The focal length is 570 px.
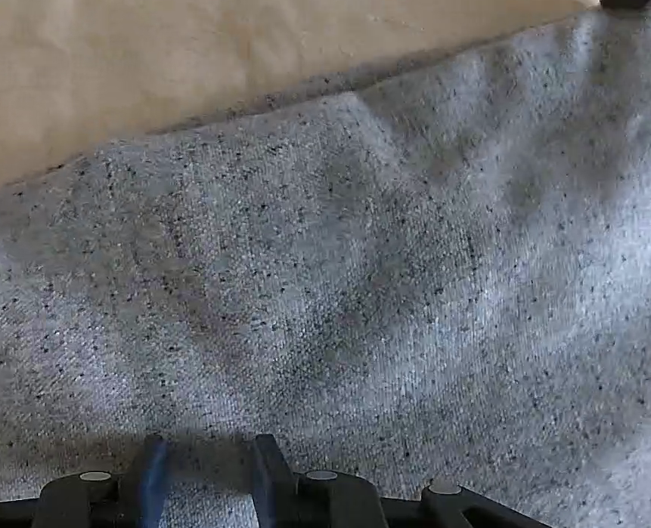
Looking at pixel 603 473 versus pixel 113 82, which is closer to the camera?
pixel 603 473

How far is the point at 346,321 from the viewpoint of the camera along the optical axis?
0.155 m

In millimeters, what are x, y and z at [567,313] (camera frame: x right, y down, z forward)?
(73, 13, 158)

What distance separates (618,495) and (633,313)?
0.056 meters

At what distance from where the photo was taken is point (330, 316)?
15.6 cm

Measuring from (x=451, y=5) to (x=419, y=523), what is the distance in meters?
0.201

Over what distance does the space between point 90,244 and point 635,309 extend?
17.0 cm

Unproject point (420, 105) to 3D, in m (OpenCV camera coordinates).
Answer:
(0.033, -0.053, 0.182)

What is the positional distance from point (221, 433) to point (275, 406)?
16 mm

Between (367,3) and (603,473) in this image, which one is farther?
(367,3)

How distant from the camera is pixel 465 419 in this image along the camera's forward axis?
14.7 cm

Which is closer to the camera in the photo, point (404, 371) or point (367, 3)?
point (404, 371)

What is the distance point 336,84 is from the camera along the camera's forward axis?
0.194 meters

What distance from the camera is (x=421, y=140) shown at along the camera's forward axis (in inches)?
6.99

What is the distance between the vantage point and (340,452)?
142 millimetres

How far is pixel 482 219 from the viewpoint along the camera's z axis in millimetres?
169

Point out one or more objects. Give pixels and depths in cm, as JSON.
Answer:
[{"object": "pants", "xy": [291, 287], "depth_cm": 15.8}, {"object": "bed", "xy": [63, 7], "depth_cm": 20.0}]

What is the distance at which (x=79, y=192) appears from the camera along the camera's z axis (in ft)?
0.516
